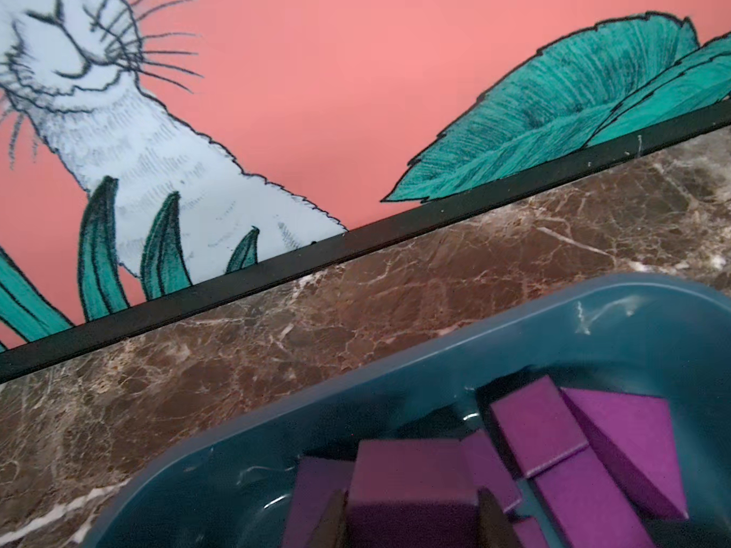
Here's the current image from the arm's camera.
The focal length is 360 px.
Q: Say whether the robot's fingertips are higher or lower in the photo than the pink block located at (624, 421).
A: Lower
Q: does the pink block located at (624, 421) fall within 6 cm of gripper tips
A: No
